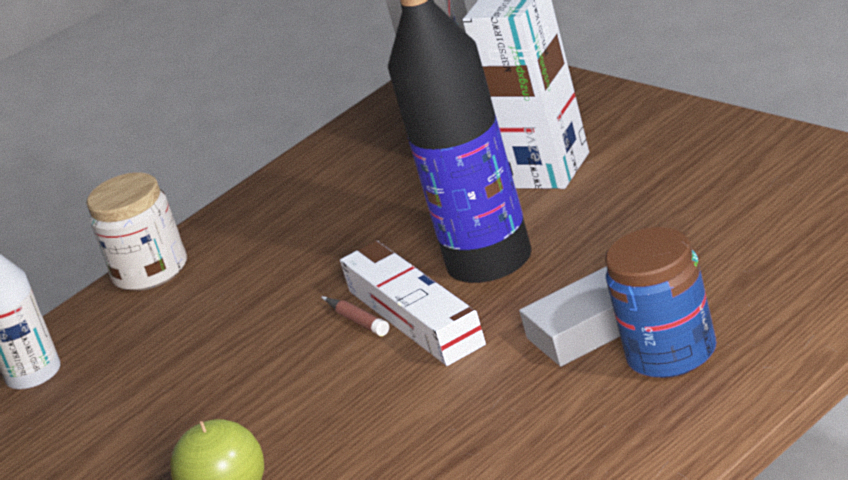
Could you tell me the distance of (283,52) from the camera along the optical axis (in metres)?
4.388

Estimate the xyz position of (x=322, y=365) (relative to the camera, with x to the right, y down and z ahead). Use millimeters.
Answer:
(-98, 121, 2312)

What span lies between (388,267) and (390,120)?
0.386m

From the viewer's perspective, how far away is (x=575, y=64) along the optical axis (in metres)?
4.059

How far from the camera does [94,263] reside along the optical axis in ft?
12.765

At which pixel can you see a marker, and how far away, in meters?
(359,316), 2.345 meters

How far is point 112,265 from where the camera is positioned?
2512mm

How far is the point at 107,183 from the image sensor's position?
2524 millimetres

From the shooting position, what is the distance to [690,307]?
2.117m

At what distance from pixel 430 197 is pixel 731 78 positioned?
5.363 feet

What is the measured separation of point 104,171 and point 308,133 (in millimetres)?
370

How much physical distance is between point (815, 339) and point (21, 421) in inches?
30.81

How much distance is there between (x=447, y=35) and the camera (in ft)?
7.392

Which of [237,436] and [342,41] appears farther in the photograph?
[342,41]

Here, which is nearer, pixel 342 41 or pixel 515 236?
pixel 515 236

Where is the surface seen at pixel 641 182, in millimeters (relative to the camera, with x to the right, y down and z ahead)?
(222, -59, 2453)

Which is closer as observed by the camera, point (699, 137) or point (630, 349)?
point (630, 349)

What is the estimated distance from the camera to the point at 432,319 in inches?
88.86
